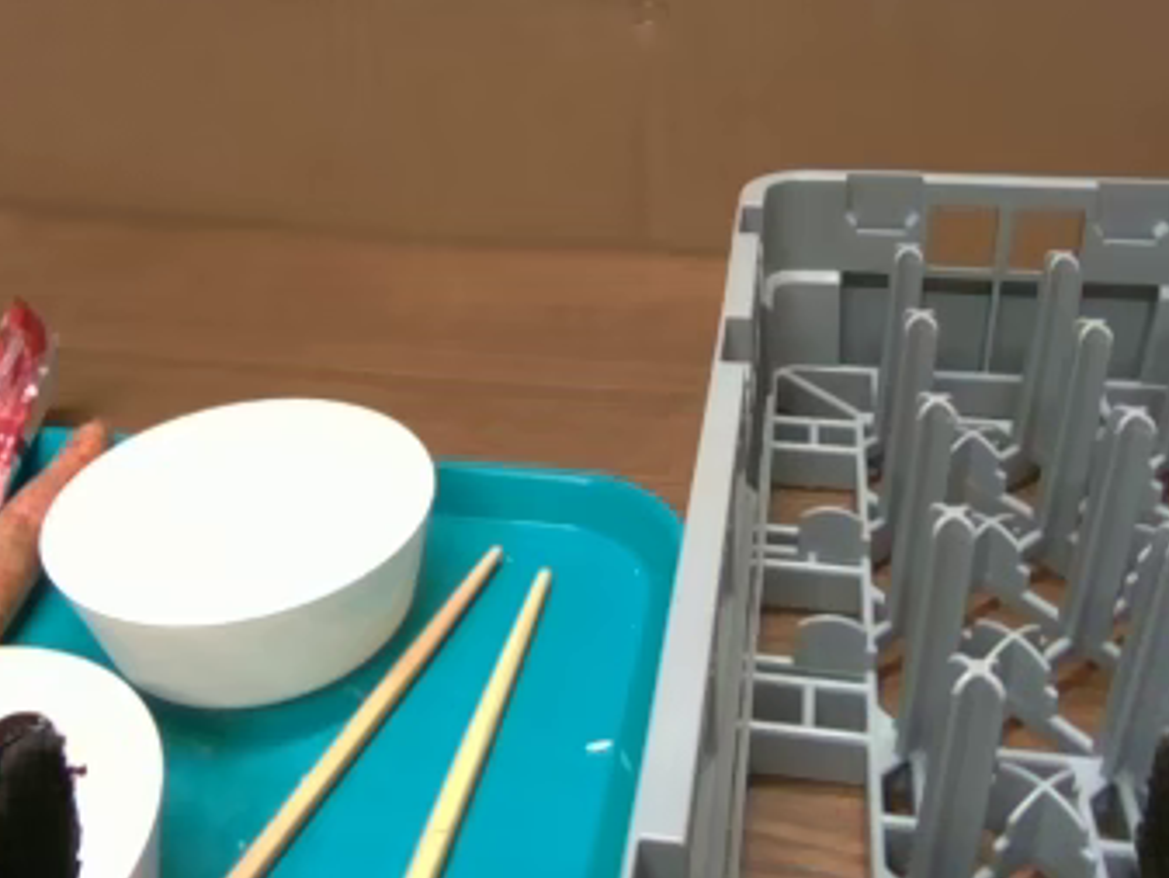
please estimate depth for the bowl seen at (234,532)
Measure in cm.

Its depth is about 38.6 centimetres.

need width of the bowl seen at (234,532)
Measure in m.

About 0.110 metres.

